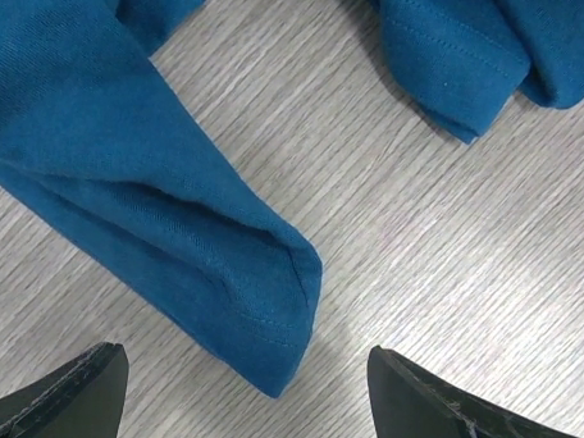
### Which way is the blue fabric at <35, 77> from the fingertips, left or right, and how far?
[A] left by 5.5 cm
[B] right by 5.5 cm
[A] left by 5.5 cm

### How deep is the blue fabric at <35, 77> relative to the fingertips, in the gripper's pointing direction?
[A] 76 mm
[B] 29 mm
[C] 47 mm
[C] 47 mm

